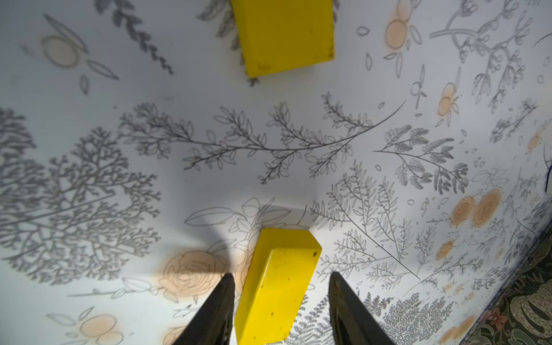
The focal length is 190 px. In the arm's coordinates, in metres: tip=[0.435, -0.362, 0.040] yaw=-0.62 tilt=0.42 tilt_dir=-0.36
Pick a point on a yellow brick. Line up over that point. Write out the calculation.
Yellow brick: at (278, 286)
Where the gripper would land: (278, 281)
Offset right in the image ≈ -0.001 m
Offset up in the image ≈ 0.000 m
Image right, in the arm's axes = (cos(yaw), sin(yaw)) = (cos(-0.62), sin(-0.62)) = (0.814, -0.581)
Image up, in the arm's axes = (-sin(yaw), cos(yaw)) = (0.581, 0.814)
Move = offset right * image right + offset up * image up = -0.001 * (0.814, -0.581) + 0.000 * (0.581, 0.814) = (-0.001, 0.001) m
New position = tip + move = (0.435, -0.362) + (-0.001, 0.001) = (0.434, -0.361) m
Length of the move = sqrt((-0.001)^2 + 0.001^2) = 0.001 m
Lined up to begin with (within 0.02 m)? 0.001 < 0.02, so yes
